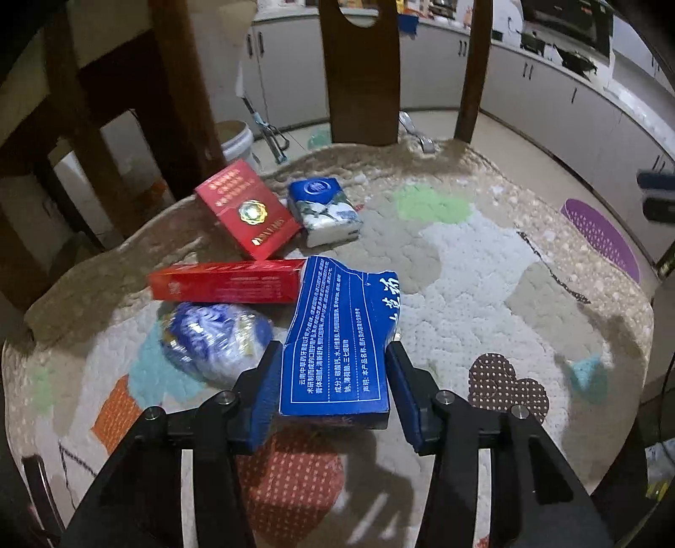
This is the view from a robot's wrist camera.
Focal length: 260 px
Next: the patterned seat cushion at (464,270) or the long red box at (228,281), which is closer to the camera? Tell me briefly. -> Should be the long red box.
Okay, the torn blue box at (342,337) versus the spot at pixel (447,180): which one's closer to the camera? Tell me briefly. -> That would be the torn blue box at (342,337).
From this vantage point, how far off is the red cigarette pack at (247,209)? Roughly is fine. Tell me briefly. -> About 203 mm from the camera.
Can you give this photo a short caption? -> Gripper and small packages on a patterned cushion
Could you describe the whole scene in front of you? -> My two black gripper fingers are on either side of a blue box with white writing, above a quilted cushion patterned with colourful shapes. Other packages in red, blue and white lie nearby, and there are dark wooden slats at the back of the seat. Beyond it is a kitchen with pale cabinets and a counter.
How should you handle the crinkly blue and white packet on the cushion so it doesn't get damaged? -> Grip it gently around its middle, since its soft wrapping could crumple or tear if squeezed hard.
